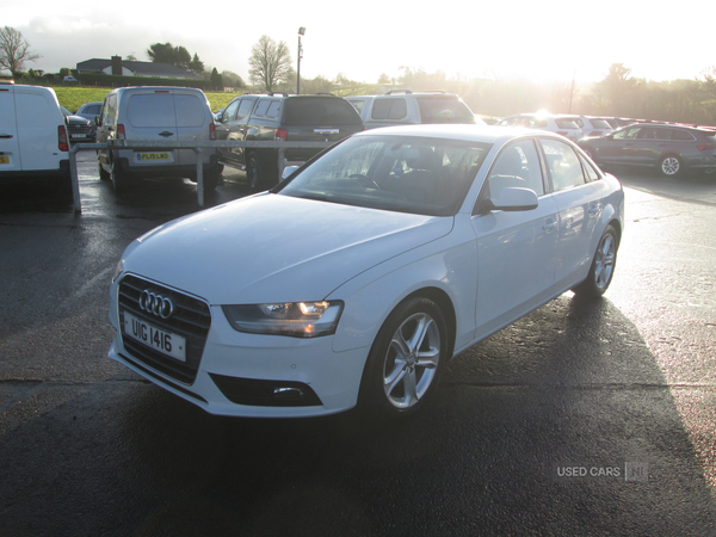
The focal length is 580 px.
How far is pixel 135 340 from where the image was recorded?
3.08 metres

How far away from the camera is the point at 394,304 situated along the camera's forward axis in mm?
2881

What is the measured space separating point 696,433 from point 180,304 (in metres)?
2.89

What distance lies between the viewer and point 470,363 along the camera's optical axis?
4082 mm

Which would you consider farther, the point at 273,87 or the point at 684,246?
the point at 273,87

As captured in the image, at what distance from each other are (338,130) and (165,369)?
8.79 m

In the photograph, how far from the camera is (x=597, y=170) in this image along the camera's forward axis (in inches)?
212

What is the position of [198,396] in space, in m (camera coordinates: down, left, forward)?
(0.62, 0.78, 2.80)

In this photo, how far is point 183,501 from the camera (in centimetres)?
253

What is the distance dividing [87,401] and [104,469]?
751mm

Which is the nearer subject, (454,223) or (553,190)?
(454,223)

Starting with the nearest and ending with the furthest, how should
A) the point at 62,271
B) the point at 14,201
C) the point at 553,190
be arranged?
the point at 553,190, the point at 62,271, the point at 14,201

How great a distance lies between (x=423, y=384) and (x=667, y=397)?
5.27 feet

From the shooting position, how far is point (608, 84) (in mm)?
50156

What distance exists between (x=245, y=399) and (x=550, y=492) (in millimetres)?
1491

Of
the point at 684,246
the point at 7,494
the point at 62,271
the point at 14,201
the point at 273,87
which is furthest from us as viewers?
the point at 273,87

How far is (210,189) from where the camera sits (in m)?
11.6

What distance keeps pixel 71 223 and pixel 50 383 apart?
5.48 metres

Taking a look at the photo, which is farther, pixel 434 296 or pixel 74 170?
pixel 74 170

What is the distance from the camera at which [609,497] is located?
2.66 metres

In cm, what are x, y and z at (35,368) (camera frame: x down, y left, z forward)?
(66, 213, 379)

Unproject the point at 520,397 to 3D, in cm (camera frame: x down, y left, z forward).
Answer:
(81, -101, 358)

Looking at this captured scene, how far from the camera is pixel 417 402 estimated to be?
3271 millimetres
